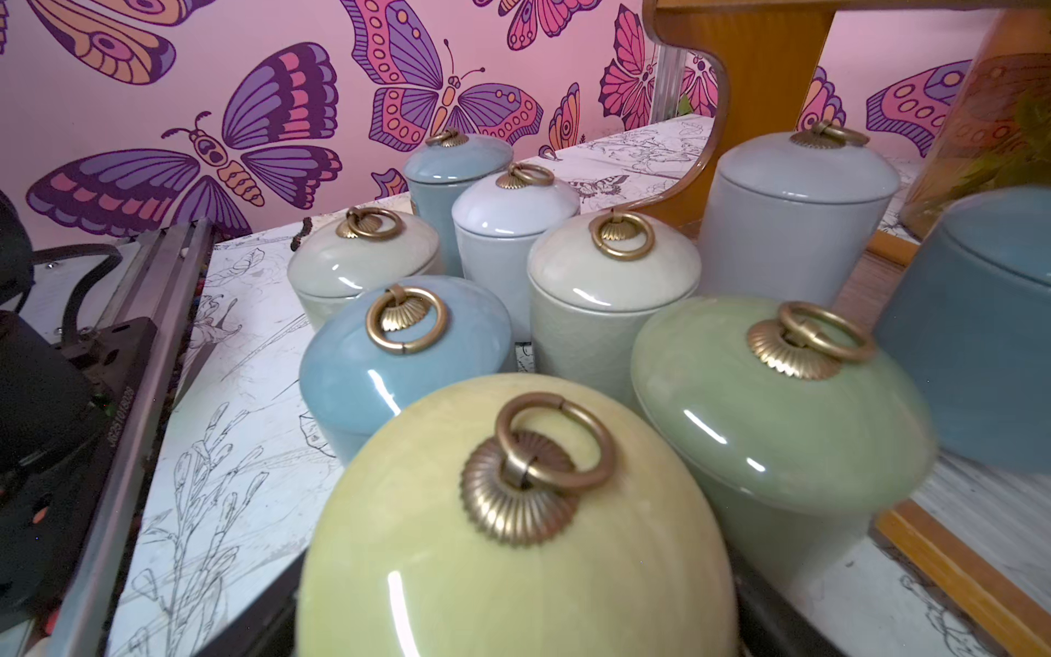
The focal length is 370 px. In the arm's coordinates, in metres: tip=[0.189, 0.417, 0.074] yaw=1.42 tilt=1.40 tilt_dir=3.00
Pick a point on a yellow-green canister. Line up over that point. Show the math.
Yellow-green canister: at (512, 541)
Spot straight below the gripper: (518, 533)
Gap right in the image: about 0.003 m
Gap up in the image: about -0.022 m
Image right, in the arm's axes = (cos(yaw), sin(yaw)) = (cos(1.42), sin(1.42)) = (0.150, 0.989)
Image up, in the arm's axes = (-sin(yaw), cos(yaw)) = (-0.989, 0.150)
Move = gap right * image right + gap up * image up = 0.003 * (0.150, 0.989) + (-0.022) * (-0.989, 0.150) = (0.022, 0.000) m
Goal = tip + move = (0.189, 0.417) + (0.022, 0.000) = (0.211, 0.417) m
Distance to move = sqrt(0.022^2 + 0.000^2) = 0.022 m
Lined up before the move (within 0.02 m)? 0.022 >= 0.02, so no
